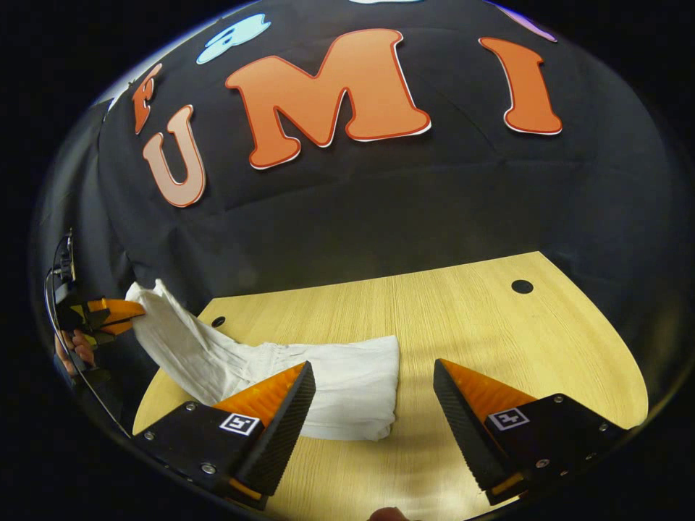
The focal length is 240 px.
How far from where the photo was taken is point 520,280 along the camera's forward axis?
424 mm

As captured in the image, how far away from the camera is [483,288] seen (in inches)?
17.80

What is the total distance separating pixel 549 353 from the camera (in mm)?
245

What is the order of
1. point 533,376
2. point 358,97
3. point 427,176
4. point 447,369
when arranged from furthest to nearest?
1. point 427,176
2. point 358,97
3. point 533,376
4. point 447,369

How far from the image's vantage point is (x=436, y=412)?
248 millimetres

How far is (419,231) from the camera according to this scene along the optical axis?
48.9 centimetres

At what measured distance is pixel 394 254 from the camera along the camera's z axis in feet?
1.78

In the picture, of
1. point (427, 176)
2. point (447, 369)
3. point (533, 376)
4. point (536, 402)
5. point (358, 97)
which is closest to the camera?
point (536, 402)

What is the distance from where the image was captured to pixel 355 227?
50.3cm

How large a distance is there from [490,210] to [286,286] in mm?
586

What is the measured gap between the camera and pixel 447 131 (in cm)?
32.9

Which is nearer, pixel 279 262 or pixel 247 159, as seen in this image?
pixel 247 159

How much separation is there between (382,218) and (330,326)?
0.954ft

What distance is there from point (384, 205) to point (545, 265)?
1.457 feet

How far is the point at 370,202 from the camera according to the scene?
1.499 ft

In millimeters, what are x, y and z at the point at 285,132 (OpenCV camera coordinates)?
(-125, -279, 375)

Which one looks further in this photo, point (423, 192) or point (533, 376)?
point (423, 192)

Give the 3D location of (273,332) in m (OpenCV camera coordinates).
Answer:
(-0.185, 0.198, 0.524)

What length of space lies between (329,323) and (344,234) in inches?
9.04

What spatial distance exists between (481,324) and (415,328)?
0.13 m

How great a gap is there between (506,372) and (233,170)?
68.6 cm

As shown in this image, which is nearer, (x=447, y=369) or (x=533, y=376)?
(x=447, y=369)

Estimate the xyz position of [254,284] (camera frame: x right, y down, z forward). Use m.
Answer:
(-0.294, 0.084, 0.685)
